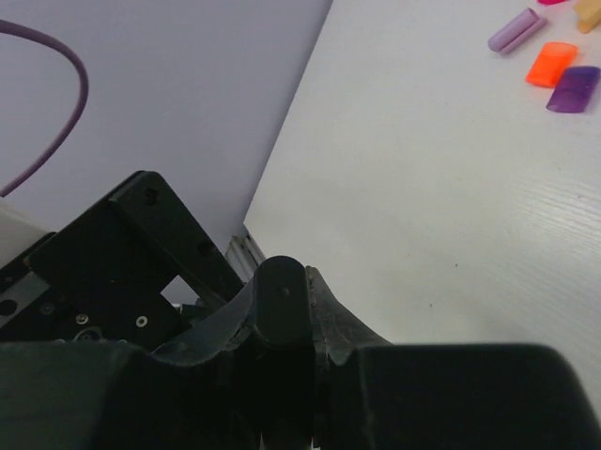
Q1. Distance from camera: which is greater, point (488, 218) or point (176, 162)? Answer in JSON.
A1. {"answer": "point (176, 162)"}

Q2. Is point (240, 225) farther from the camera than point (61, 219)? Answer in JSON.
A2. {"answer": true}

Q3. Checking: how far is point (493, 404) from point (240, 225)? (in cm) Answer in JSON.
A3. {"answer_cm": 81.3}

Q4. From the camera, how far is point (21, 117)? (in cm) Answer in JSON.
A4. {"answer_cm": 59.0}

Q5. What's the range from the camera to point (577, 157)? (in cm) Answer in JSON.
A5. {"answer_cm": 26.8}

Q6. Can you tell how far point (493, 404) is from the camera? (in cm) Answer in JSON.
A6. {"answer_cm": 3.0}

